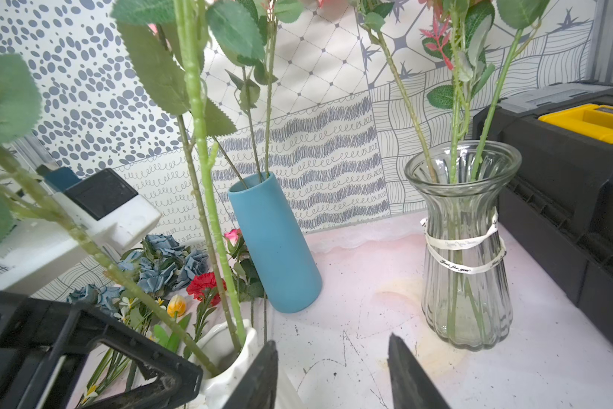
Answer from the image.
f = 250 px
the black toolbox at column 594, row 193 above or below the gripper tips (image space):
above
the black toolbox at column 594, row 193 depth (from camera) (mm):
238
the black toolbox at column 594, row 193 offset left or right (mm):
right: 251
